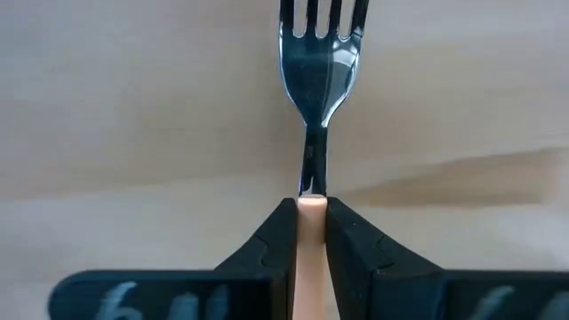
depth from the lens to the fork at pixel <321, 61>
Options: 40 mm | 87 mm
87 mm

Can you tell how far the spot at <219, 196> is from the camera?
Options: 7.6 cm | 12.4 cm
12.4 cm

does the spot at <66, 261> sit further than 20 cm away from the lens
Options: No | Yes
No

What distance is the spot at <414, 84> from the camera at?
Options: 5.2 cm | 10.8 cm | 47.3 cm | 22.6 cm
10.8 cm

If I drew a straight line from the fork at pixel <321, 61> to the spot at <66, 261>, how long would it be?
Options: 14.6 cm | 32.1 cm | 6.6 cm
14.6 cm

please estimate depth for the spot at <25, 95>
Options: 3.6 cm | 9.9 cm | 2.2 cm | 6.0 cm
9.9 cm

